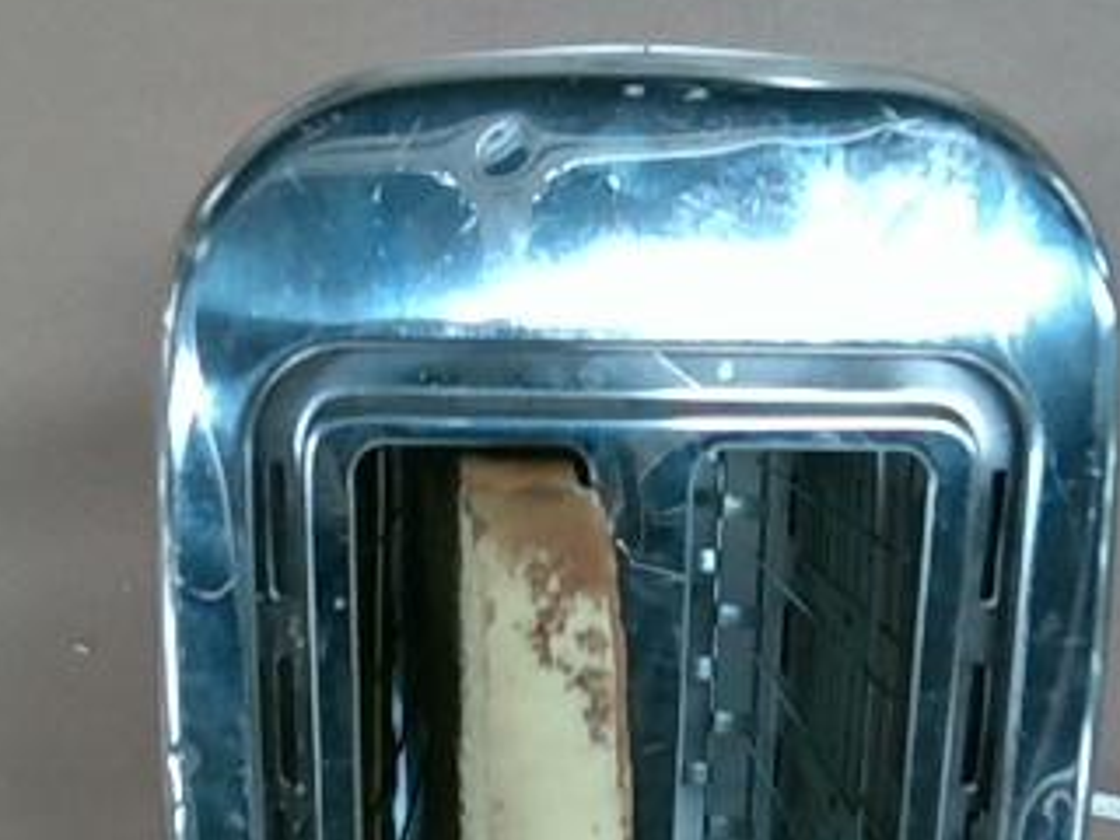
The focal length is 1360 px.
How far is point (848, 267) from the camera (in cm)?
19.9
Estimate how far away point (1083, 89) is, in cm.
36.2
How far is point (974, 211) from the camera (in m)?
0.20
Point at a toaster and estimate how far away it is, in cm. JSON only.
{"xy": [792, 295], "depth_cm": 19.9}
